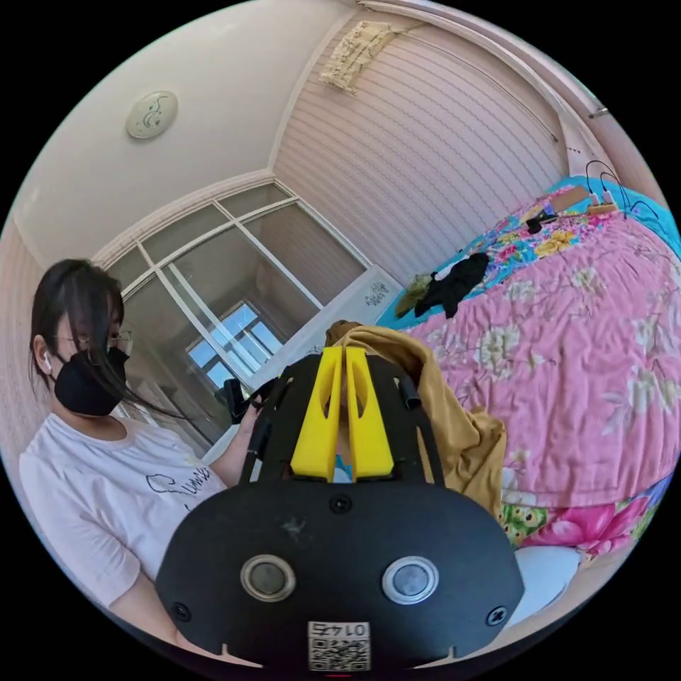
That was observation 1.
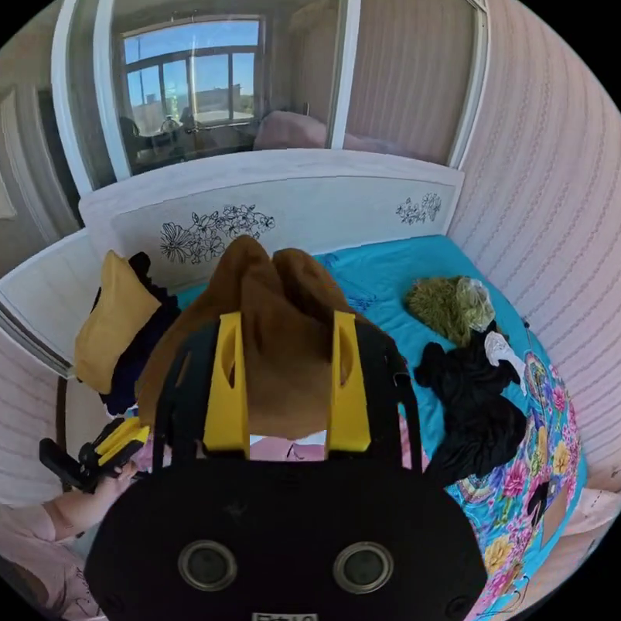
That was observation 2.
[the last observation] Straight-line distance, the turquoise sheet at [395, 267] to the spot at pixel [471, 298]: 1.3 ft.
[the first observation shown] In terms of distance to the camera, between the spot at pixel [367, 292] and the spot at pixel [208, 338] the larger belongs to the spot at pixel [367, 292].
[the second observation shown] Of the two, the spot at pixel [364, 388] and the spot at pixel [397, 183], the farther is the spot at pixel [397, 183].
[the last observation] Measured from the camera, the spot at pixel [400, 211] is 3.5 ft away.
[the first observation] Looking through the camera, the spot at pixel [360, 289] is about 7.0 ft away.
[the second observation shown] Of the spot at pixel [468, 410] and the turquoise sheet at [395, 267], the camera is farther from the turquoise sheet at [395, 267].
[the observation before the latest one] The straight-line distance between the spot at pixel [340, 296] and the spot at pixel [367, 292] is 1.1 ft.
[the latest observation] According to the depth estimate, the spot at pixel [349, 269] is 3.3 ft from the camera.
